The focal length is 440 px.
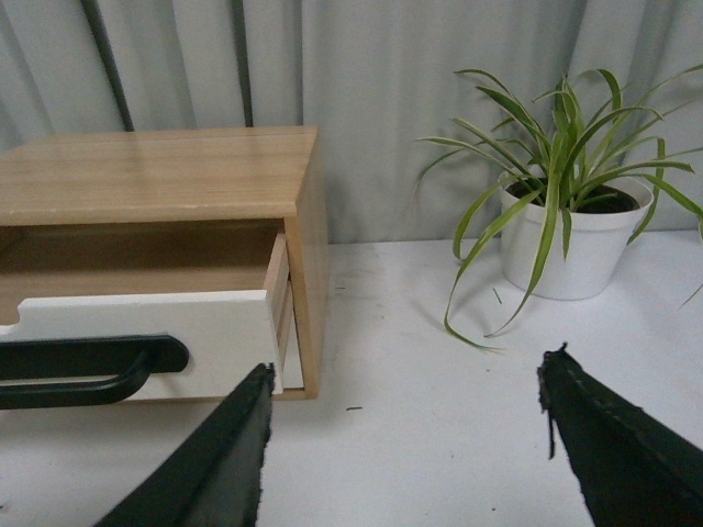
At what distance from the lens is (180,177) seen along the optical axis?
0.391 metres

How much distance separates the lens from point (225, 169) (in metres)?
0.408

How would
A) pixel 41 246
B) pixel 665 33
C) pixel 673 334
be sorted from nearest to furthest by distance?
pixel 41 246
pixel 673 334
pixel 665 33

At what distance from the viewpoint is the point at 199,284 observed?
1.281 feet

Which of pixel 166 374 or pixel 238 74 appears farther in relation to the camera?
pixel 238 74

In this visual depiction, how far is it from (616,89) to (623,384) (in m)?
0.394

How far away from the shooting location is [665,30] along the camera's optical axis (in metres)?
0.572

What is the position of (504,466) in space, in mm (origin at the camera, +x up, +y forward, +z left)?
(-173, 380, -133)

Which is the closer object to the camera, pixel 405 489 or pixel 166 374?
pixel 166 374

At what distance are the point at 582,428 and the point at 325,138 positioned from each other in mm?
597

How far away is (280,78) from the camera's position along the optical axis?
0.575 m

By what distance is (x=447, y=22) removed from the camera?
55.5 centimetres

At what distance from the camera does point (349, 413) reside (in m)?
0.434

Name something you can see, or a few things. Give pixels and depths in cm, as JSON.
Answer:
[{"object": "handle", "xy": [88, 369], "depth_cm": 26.8}, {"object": "drawer", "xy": [143, 325], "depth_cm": 25.9}]

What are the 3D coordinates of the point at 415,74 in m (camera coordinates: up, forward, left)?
(0.264, 0.590, -0.086)

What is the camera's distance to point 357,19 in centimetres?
54.6

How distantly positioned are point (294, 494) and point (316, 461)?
0.116 feet

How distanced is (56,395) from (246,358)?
0.104 m
